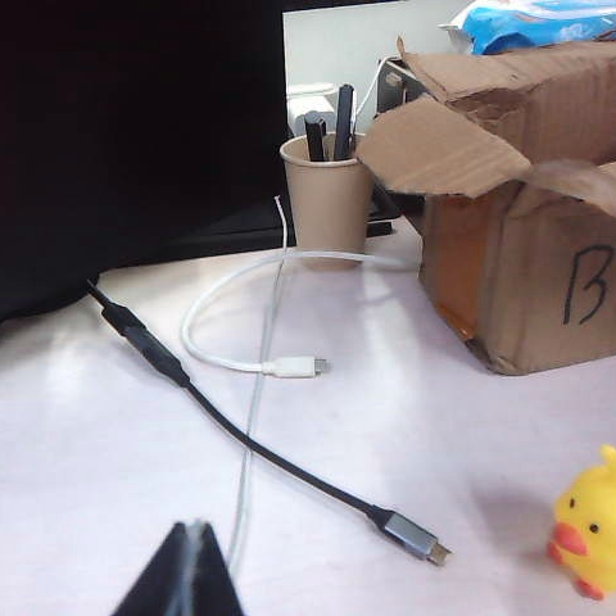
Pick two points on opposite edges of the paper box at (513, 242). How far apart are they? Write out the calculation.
Real span ≈ 20.3 cm
Opposite edges: (501, 55), (522, 372)
Span in the image = sqrt((522 - 501)^2 + (372 - 55)^2) = 318 px
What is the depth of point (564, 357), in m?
0.34
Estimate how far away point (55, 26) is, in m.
0.30
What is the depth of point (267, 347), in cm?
38.5
